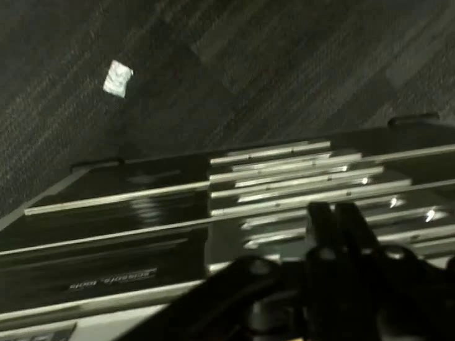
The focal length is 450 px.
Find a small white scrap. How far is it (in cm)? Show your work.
Location: (118, 79)
Edges: (112, 94), (123, 64)
Span in the image = √((123 - 112)² + (94 - 64)²) = 32 px
True span ≈ 6.7 cm
Distance = focal length × true span / span in the image = 450 × 6.7 / 32 = 94.2 cm
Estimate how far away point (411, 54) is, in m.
1.036
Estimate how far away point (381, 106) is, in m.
1.064
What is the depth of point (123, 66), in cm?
96.8
